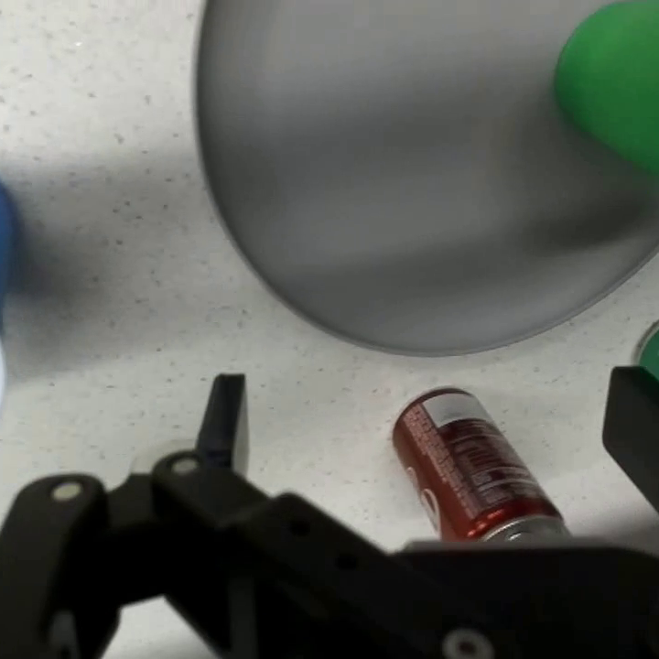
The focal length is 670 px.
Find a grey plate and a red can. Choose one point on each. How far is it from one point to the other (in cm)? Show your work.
Grey plate: pixel (439, 222), depth ≈ 33.2 cm
Red can: pixel (484, 500), depth ≈ 31.7 cm
Offset across the image ≈ 13.5 cm
Depth offset = 33.2 - 31.7 = 1.5 cm
Total distance = √(offset across the image² + depth offset²) = √(13.5² + 1.5²) = 13.6 cm
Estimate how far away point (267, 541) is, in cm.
9.0
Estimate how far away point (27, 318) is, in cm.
31.7
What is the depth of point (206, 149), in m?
0.290
